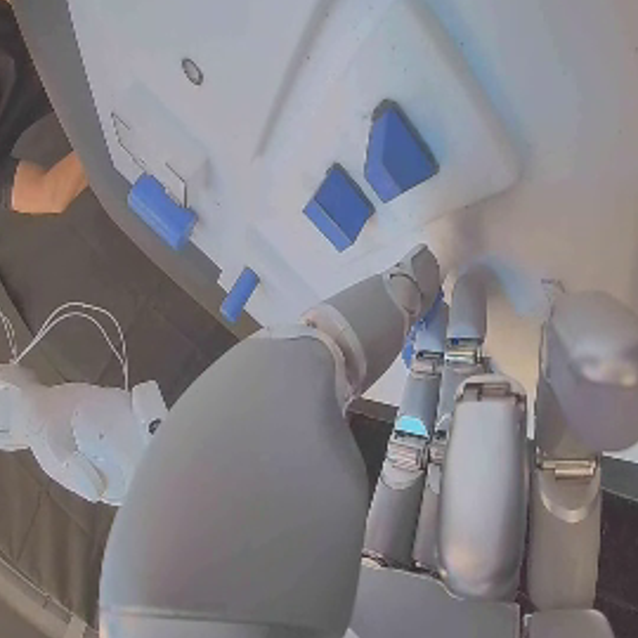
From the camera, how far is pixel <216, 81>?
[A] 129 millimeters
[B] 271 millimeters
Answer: [A]
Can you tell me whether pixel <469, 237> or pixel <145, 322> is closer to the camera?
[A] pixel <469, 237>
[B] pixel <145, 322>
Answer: [A]
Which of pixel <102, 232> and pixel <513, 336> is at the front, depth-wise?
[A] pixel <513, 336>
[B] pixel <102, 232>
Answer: [A]
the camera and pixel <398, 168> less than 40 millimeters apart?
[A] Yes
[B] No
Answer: [B]
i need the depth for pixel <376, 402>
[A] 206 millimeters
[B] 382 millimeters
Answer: [B]
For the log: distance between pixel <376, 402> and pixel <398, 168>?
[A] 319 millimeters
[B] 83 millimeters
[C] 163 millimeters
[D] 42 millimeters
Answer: [A]
